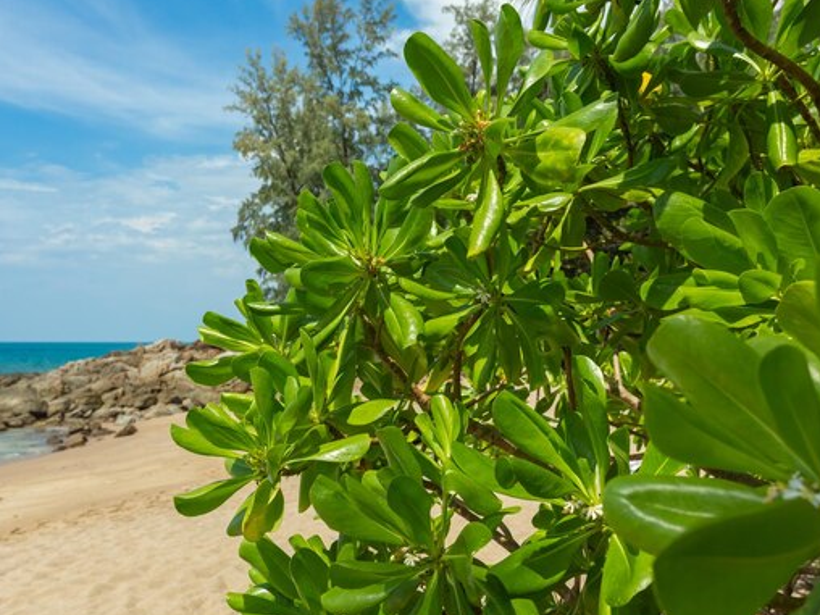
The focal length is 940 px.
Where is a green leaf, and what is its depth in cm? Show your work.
Location: (719, 389)
Endpoints: (667, 320), (786, 478)
Apparent size = √((786 - 667)² + (478 - 320)²) = 198 px
Real size ≈ 12.0 cm
Distance = focal length × real size / apparent size = 940 × 12.0 / 198 = 57.0 cm
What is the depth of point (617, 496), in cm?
57.3
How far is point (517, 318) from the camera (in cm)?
65.9
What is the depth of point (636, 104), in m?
0.68
